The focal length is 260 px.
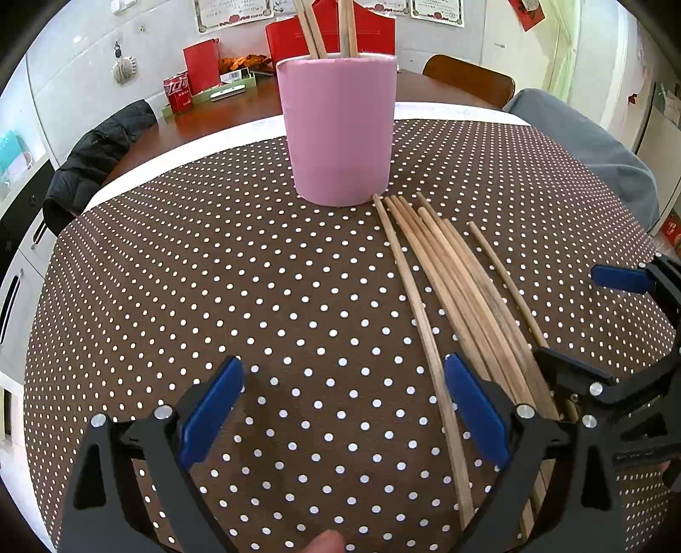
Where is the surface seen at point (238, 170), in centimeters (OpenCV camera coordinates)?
(-10.4, -11.4, 23.0)

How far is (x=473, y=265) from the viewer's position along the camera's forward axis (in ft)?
0.493

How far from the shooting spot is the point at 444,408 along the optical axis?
0.346 feet

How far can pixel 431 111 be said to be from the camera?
0.321m

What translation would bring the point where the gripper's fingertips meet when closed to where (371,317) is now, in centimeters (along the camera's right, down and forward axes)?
(1.5, -1.8, 0.5)

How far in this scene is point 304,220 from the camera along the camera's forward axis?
0.593 feet

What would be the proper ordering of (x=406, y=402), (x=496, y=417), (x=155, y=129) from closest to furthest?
(x=496, y=417), (x=406, y=402), (x=155, y=129)

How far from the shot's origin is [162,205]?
0.209 m

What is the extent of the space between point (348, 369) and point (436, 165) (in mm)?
205

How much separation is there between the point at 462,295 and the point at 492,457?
97 mm

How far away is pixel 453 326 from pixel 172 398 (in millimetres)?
156

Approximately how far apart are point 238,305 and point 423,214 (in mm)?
136

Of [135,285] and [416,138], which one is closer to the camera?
[135,285]

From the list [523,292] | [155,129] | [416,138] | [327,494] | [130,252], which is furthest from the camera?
[155,129]

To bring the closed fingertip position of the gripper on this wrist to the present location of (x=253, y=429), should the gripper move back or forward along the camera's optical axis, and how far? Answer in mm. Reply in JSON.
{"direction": "back", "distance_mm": 27}

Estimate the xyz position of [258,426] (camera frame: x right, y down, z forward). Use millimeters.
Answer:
(-39, 65, 104)

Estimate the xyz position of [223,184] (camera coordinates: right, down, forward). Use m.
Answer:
(-0.112, -0.095, 0.217)

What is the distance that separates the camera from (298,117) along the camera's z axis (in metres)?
0.138

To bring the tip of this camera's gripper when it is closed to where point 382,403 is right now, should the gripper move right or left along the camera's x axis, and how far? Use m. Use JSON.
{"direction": "right", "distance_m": 0.018}

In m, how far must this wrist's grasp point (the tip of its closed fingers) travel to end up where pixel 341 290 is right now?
0.035

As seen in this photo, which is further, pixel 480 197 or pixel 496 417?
pixel 480 197

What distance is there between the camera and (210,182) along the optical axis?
0.730ft

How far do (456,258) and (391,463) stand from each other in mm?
121

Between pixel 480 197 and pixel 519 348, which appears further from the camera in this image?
pixel 480 197

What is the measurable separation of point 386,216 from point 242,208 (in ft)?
0.368

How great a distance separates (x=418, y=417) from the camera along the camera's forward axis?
4.15 inches

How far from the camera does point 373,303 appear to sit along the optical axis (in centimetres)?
14.1
